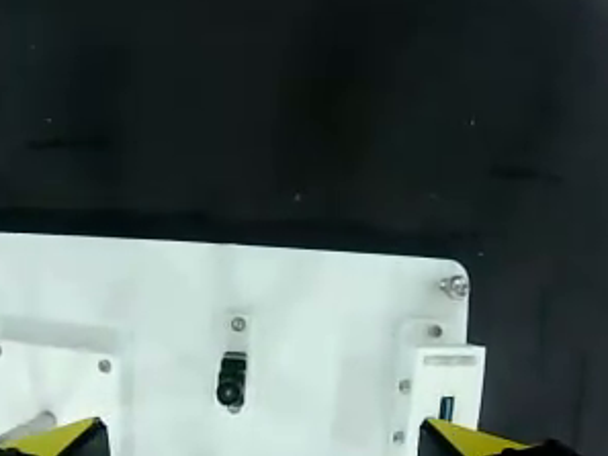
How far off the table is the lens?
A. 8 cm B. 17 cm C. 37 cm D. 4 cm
B
